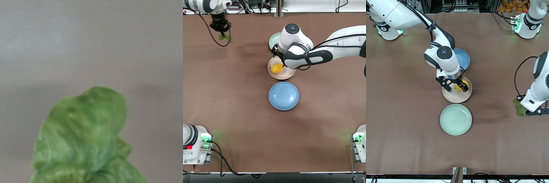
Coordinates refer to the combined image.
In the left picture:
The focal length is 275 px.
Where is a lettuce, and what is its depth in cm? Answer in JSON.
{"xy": [84, 157], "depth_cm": 16.6}
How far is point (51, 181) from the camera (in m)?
0.159
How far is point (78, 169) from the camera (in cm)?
16.4
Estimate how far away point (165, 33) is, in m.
0.311
